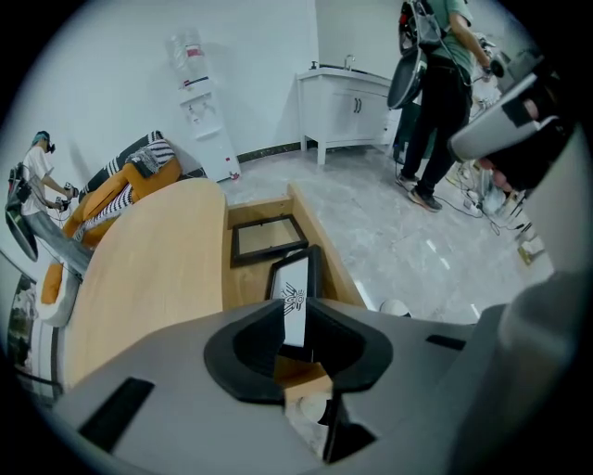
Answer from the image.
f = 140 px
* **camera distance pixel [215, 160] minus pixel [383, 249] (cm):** 32.5
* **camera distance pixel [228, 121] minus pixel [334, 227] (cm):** 25.8
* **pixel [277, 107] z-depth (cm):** 103.7
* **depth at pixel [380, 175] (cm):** 106.3
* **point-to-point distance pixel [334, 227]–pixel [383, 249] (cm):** 27.4
